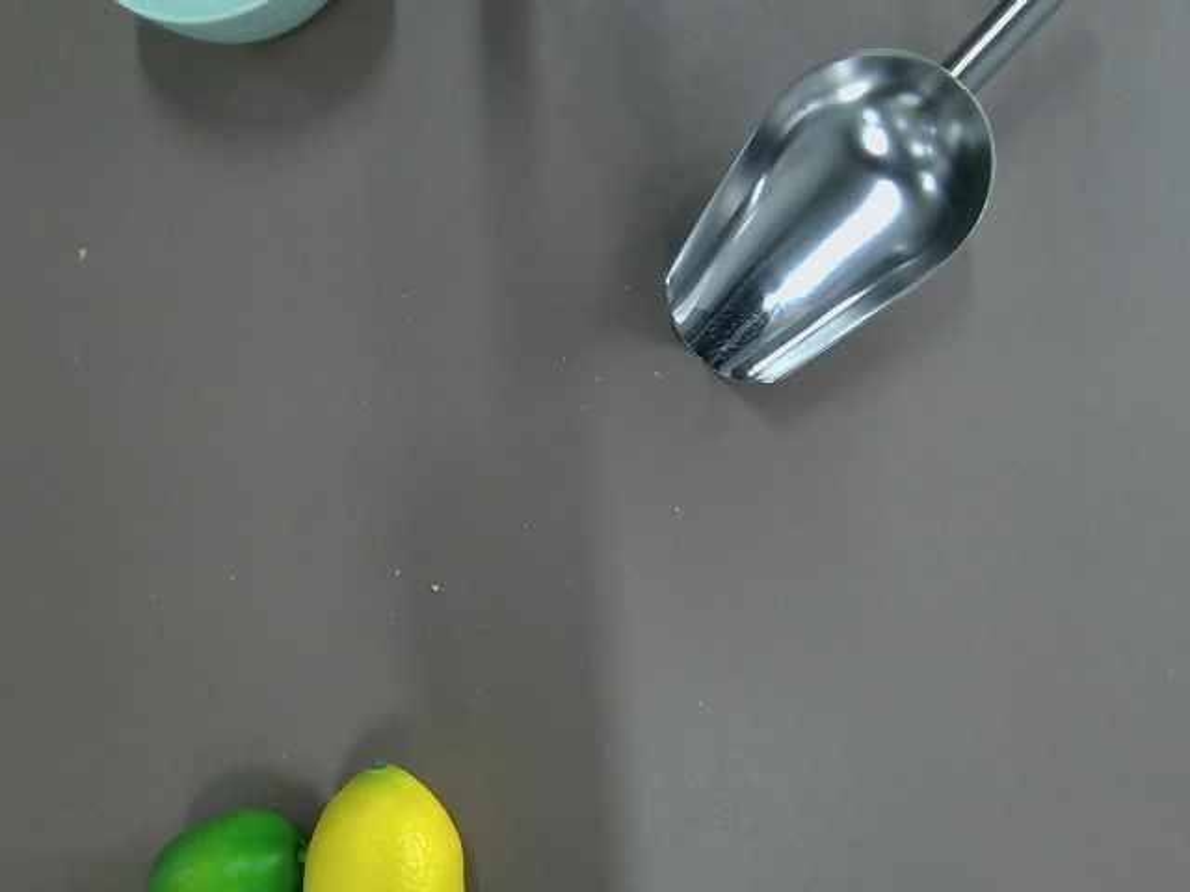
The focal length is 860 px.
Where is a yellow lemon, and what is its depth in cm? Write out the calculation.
Pixel: (385, 837)
Opposite edges: (317, 826), (452, 826)
Size in pixels = 452 − 317 = 135 px
Real size ≈ 5.6 cm
Distance = focal length × real size / size in pixels = 860 × 5.6 / 135 = 35.7 cm
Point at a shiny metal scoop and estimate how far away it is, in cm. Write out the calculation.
Pixel: (858, 186)
Opposite edges: (790, 88), (953, 251)
Size in pixels = √((953 − 790)² + (251 − 88)²) = 231 px
Real size ≈ 9.6 cm
Distance = focal length × real size / size in pixels = 860 × 9.6 / 231 = 35.7 cm
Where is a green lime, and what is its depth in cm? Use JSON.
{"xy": [250, 850], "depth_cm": 36.7}
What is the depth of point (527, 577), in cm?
39.7
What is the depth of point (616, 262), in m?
0.401
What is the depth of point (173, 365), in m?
0.424
